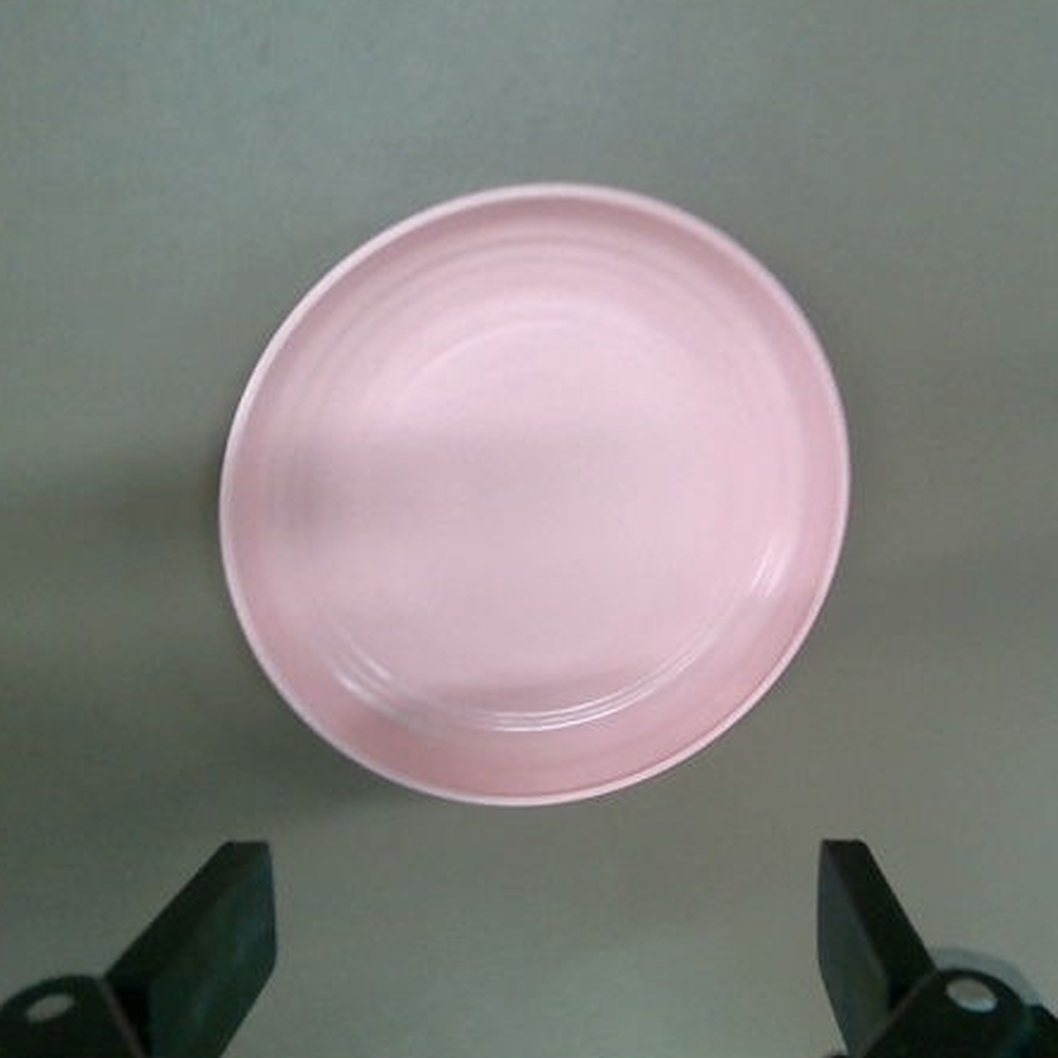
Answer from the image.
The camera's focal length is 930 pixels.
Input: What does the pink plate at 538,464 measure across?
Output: 19.6 centimetres
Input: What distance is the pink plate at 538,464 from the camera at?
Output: 30.3 centimetres
